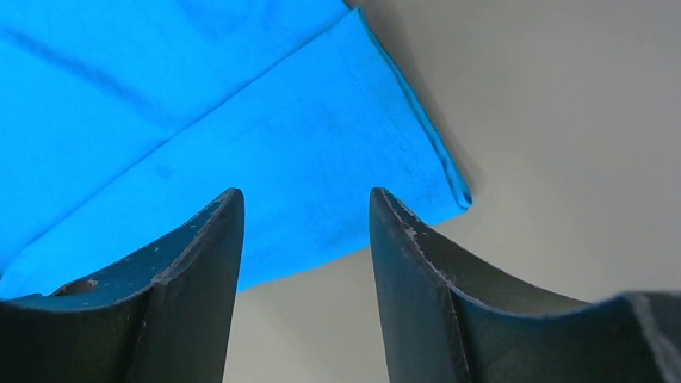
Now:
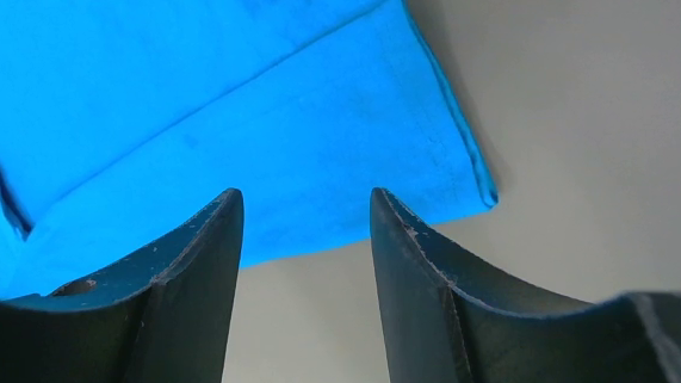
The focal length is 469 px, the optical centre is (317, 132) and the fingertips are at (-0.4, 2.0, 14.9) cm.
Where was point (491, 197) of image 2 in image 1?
[466, 199]
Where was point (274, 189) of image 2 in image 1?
[253, 211]
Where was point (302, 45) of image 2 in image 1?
[265, 69]
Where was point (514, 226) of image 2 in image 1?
[490, 226]
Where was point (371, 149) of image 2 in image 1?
[344, 163]
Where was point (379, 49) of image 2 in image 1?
[343, 63]
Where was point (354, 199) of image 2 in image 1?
[333, 215]
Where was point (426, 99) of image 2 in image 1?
[392, 108]
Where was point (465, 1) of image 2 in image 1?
[419, 12]
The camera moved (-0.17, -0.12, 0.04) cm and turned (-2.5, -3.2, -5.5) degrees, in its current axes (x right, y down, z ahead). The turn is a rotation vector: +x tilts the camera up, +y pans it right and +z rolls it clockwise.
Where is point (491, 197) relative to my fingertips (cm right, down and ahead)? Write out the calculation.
Same point in image 1: (466, 199)
Lens distortion: small
Corrected for the turn = (466, 199) rotated by (2.5, 3.2, 5.5) degrees = (488, 195)
Disparity in x = 488 - 491 = -3 px, too small to triangulate
Depth by eye ~ 22.3 cm
Right of the camera = (x - centre x) * depth / focal length = (491 - 317) * 22.3 / 469 = 8.3 cm
Down from the camera = (y - centre y) * depth / focal length = (197 - 132) * 22.3 / 469 = 3.1 cm
Offset = (right, down, depth) - fingertips = (8.3, 3.1, 22.3) - (-0.4, 2.0, 14.9) = (8.7, 1.1, 7.4) cm
Between the fingers? no
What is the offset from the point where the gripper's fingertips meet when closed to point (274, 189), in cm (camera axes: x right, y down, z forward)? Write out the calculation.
Same point in image 1: (253, 211)
Lens distortion: small
Corrected for the turn = (253, 211) rotated by (2.5, 3.2, 5.5) degrees = (274, 185)
Disparity in y = 185 - 189 = -4 px, too small to triangulate
Depth by eye ~ 27.9 cm
Right of the camera = (x - centre x) * depth / focal length = (274 - 317) * 27.9 / 469 = -2.6 cm
Down from the camera = (y - centre y) * depth / focal length = (189 - 132) * 27.9 / 469 = 3.4 cm
Offset = (right, down, depth) - fingertips = (-2.6, 3.4, 27.9) - (-0.4, 2.0, 14.9) = (-2.2, 1.4, 13.0) cm
Between the fingers? no
